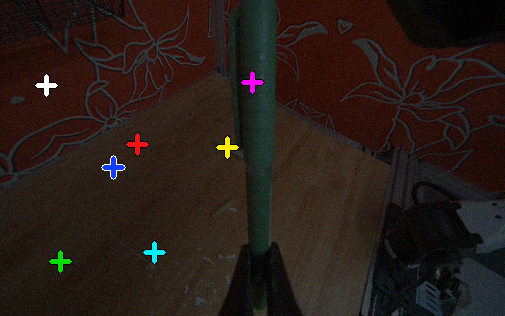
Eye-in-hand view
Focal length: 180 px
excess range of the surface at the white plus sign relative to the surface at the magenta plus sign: 32.8 cm
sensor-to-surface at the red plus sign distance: 48.8 cm
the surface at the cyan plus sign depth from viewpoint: 33.9 cm
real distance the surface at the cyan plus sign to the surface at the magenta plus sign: 39.5 cm
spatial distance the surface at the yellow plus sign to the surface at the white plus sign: 41.7 cm
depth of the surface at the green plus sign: 31.7 cm
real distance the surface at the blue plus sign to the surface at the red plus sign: 8.0 cm
